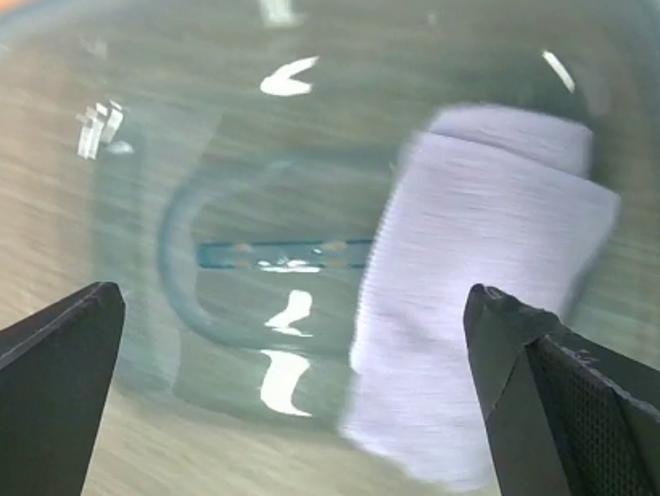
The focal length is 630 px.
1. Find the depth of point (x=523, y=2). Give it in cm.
26.5 cm.
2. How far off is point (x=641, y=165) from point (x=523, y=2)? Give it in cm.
8.3 cm.
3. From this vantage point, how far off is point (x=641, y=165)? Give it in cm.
25.6 cm.
